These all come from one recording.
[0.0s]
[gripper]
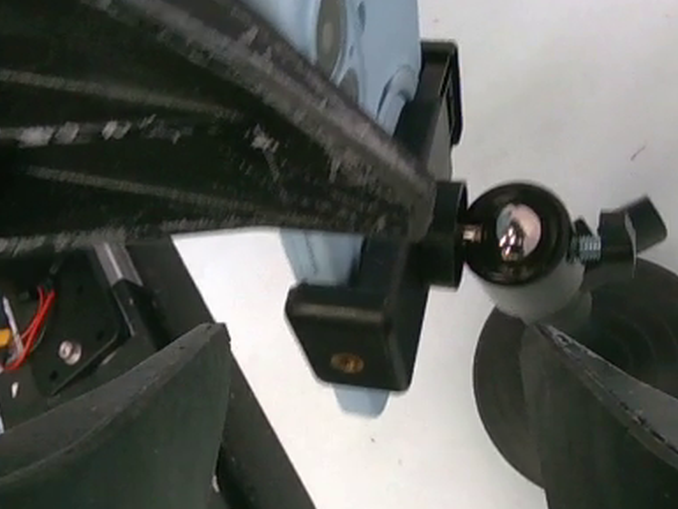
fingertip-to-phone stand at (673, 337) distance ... 19.7 cm
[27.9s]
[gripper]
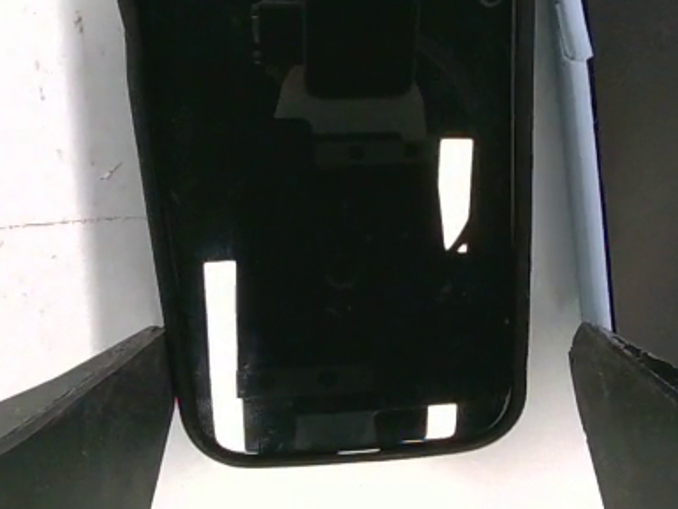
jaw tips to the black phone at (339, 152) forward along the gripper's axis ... 1.9 cm
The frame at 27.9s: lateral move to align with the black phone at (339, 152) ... 0.7 cm left
